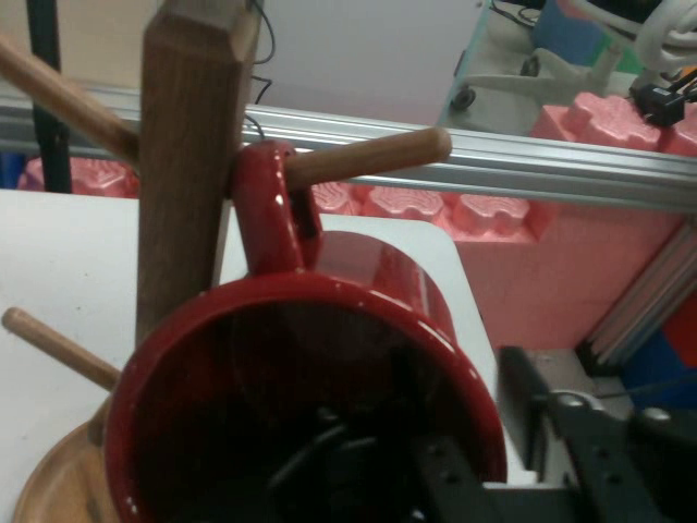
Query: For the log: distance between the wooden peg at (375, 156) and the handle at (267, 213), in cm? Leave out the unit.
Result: 3.3
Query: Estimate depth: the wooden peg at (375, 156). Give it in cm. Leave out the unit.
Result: 17.3
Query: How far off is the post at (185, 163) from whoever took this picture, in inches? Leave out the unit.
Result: 6.5
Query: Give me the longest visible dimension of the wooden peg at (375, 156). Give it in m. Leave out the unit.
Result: 0.045
